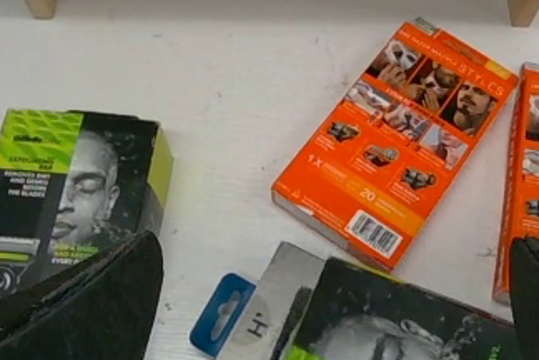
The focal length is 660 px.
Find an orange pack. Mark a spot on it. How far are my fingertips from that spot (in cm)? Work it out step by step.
Where the fingertips would meet: at (337, 246), depth ≈ 14.9 cm
Orange pack: at (380, 164), depth ≈ 45.5 cm
Forward = object depth − fingertip depth = 45.5 − 14.9 = 30.6 cm
Right of the fingertips ≈ 1.9 cm
Down from the fingertips ≈ -2.2 cm
Total distance = √(forward² + right² + down²) = √(30.6² + 1.9² + (-2.2)²) = 30.7 cm
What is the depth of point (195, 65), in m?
0.51
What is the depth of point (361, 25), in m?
0.54
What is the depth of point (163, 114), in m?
0.48
